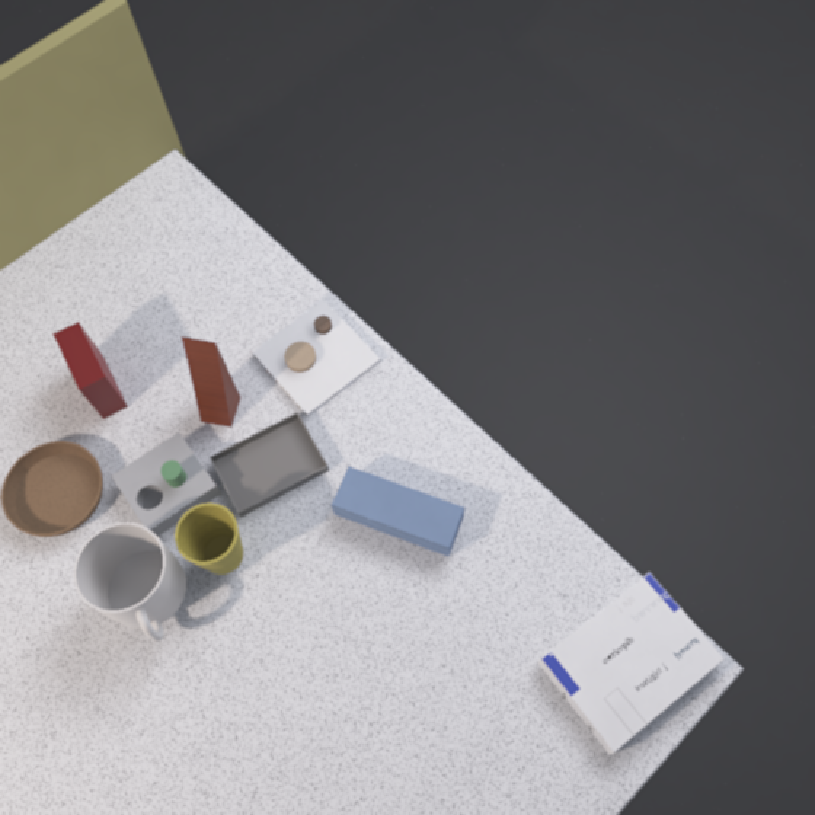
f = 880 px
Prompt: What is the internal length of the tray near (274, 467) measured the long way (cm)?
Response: 12 centimeters

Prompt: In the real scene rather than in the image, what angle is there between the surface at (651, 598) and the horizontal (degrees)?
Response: 0°

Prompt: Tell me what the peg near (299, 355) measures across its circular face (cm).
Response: 4 centimeters

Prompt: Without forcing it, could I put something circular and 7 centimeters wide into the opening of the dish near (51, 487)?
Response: yep

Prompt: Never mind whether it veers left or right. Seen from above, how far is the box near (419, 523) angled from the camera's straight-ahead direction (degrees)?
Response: 65°

